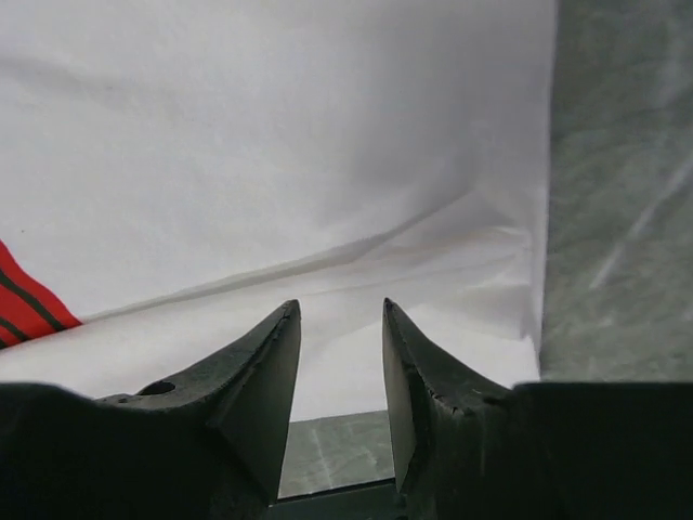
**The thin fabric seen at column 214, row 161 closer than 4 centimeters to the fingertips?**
no

